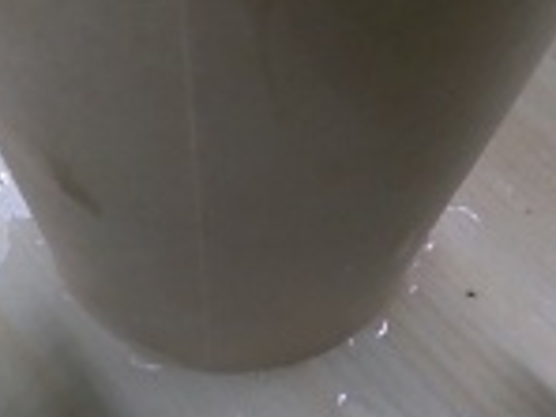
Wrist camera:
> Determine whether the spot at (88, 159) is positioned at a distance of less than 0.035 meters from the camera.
No.
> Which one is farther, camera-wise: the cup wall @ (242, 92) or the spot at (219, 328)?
The spot at (219, 328).
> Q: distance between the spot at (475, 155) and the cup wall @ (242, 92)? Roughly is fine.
0.04 meters.
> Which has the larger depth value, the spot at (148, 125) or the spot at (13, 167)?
The spot at (13, 167).
